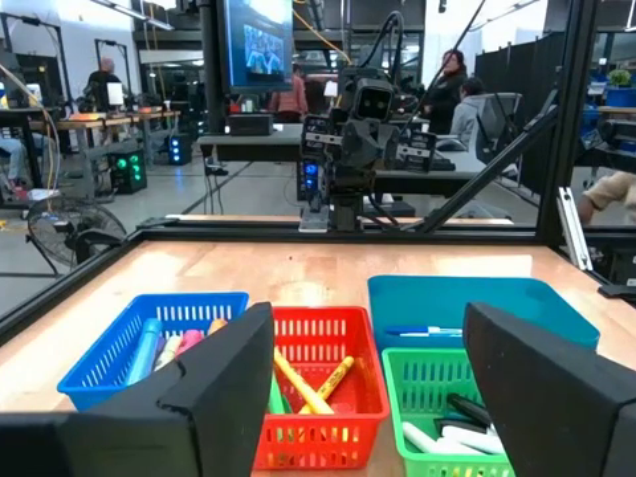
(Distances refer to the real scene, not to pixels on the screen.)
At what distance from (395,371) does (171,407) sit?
306 mm

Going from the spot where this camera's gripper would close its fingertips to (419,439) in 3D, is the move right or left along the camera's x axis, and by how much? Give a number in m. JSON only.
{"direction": "right", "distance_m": 0.060}

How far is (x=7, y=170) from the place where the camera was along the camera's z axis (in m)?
3.964

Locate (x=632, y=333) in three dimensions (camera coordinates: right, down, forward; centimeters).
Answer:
(34.7, 10.4, 46.0)

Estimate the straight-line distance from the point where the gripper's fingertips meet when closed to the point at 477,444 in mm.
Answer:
237

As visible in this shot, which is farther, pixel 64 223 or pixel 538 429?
pixel 64 223

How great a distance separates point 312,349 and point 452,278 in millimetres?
167

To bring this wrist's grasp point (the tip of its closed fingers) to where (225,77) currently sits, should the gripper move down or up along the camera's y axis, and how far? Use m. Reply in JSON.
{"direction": "up", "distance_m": 0.425}

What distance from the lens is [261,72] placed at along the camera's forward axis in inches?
47.18

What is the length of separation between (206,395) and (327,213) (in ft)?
2.521

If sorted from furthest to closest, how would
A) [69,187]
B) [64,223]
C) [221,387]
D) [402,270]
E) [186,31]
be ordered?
[186,31] → [69,187] → [64,223] → [402,270] → [221,387]

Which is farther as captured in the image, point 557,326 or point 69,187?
point 69,187

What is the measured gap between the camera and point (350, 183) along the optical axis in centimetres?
72.5

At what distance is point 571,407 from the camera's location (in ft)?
0.215

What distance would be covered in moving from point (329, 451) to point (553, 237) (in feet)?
2.026

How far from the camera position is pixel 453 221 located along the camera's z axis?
0.821 metres

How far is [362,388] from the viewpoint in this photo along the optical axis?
0.344m

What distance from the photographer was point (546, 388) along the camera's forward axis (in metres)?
0.072

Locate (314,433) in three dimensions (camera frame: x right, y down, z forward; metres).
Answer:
(-0.002, 0.126, 0.275)

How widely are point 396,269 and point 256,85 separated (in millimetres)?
774

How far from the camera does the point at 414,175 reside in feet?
3.449

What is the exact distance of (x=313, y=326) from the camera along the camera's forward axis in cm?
39.8

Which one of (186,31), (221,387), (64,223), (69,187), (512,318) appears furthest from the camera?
(186,31)

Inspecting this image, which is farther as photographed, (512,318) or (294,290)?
(294,290)

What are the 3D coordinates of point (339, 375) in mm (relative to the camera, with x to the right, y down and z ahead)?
(20, 122, 379)

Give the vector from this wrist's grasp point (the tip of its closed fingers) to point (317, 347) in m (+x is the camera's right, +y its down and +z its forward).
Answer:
(-0.013, 0.083, 0.294)

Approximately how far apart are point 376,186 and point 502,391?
0.997m
